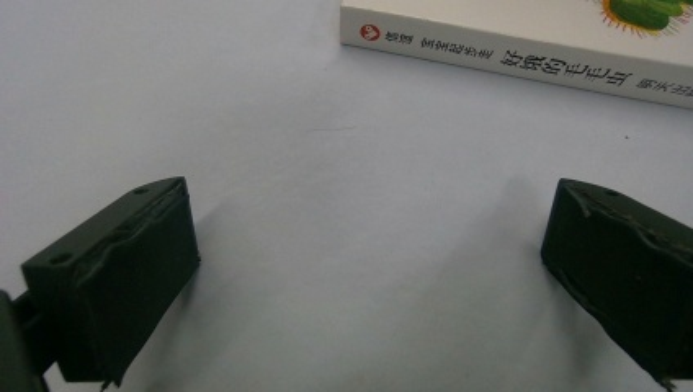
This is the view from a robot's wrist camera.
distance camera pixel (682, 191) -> 11 cm from the camera.
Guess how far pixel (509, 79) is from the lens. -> Its depth is about 13 cm.
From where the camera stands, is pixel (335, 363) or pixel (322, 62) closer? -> Pixel (335, 363), it seems.
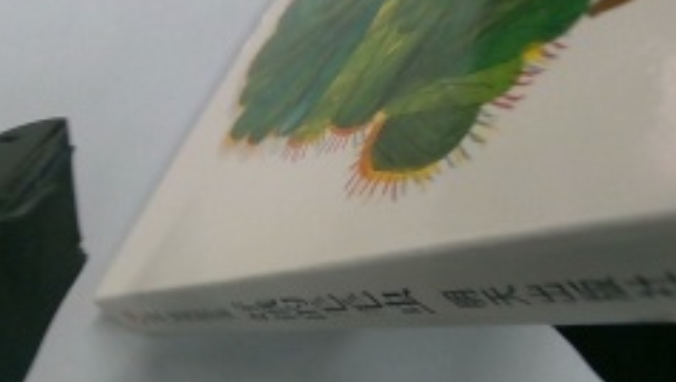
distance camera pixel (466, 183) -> 7 cm from the camera.
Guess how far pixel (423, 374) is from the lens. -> Its depth is about 16 cm.
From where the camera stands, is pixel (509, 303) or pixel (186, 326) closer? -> Pixel (509, 303), it seems.
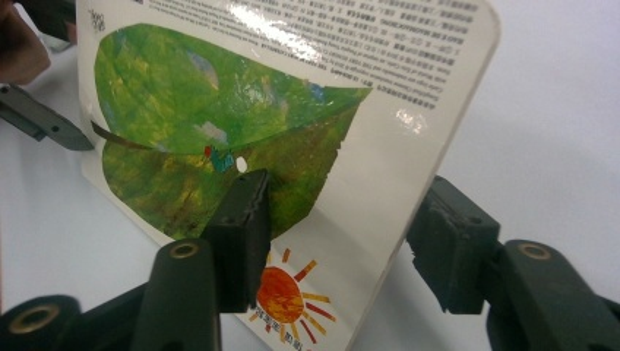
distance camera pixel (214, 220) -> 7 cm from the camera.
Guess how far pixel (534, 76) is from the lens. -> Its depth is about 16 cm.
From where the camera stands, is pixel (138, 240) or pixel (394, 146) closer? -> Pixel (394, 146), it seems.
